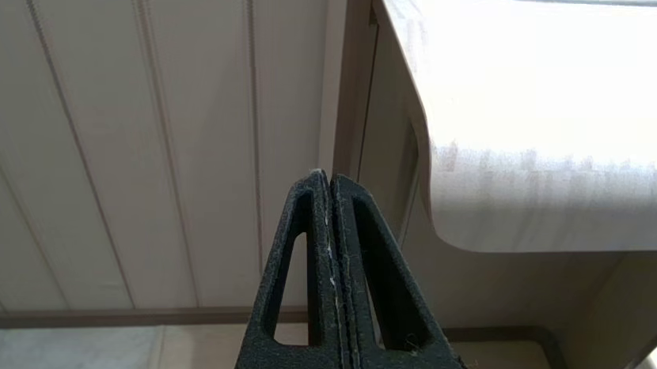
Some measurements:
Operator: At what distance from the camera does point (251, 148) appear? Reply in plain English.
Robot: The estimated depth of point (251, 148) from the camera is 70.4 cm.
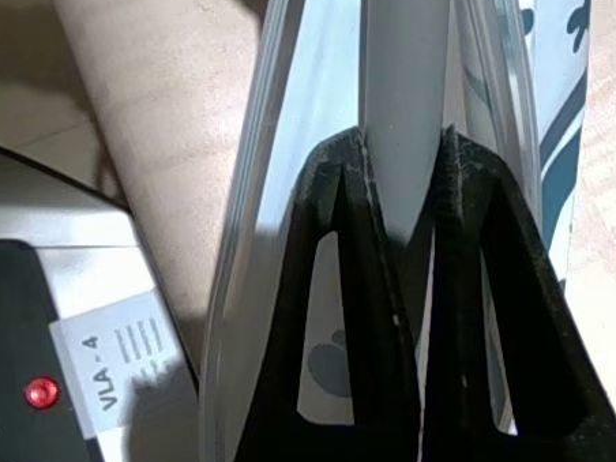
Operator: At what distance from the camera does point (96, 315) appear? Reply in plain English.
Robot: The estimated depth of point (96, 315) from the camera is 75.4 cm.
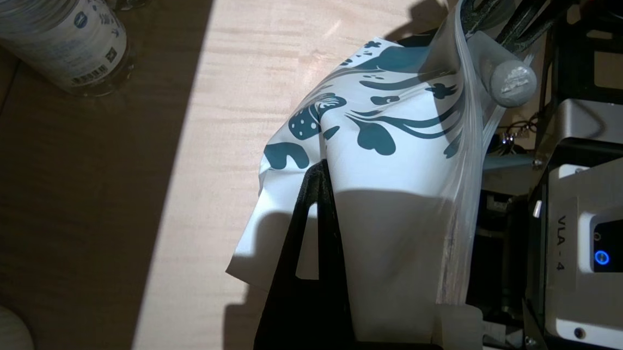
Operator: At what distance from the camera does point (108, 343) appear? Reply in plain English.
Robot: The estimated depth of point (108, 343) from the camera is 23.4 cm.
